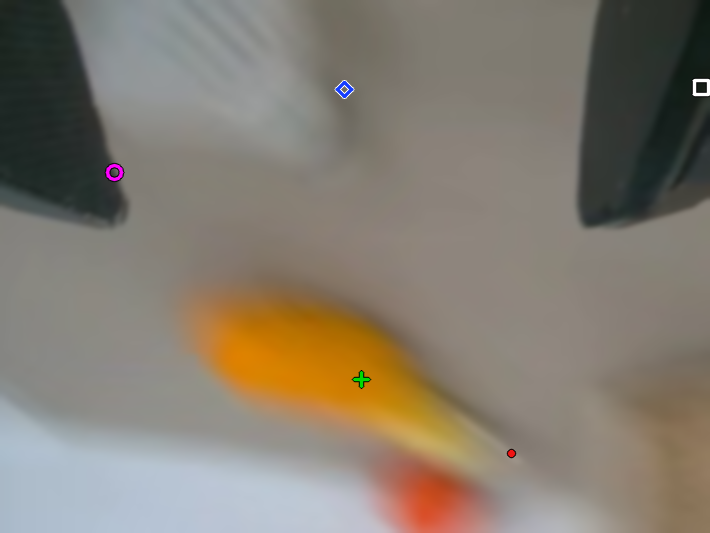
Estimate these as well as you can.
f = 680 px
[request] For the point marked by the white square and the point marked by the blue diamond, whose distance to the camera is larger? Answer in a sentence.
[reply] Between the point marked by the white square and the point marked by the blue diamond, the one lying at greater depth is the point marked by the blue diamond.
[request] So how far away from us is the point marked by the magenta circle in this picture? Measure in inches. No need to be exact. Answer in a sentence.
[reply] The distance from the camera to the point marked by the magenta circle is 4 inches.
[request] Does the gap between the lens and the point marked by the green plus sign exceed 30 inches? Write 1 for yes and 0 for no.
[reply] 0
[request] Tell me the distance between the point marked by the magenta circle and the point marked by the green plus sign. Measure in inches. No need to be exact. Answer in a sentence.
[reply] The distance separating the point marked by the magenta circle and the point marked by the green plus sign is roughly 10 inches.
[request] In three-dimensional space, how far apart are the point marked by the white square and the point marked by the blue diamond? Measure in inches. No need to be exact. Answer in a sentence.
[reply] The segment joining the point marked by the white square and the point marked by the blue diamond has a length of 7 inches.
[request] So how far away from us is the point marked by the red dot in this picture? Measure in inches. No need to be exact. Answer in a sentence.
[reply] From the viewpoint of this photo, the point marked by the red dot is 19 inches away.
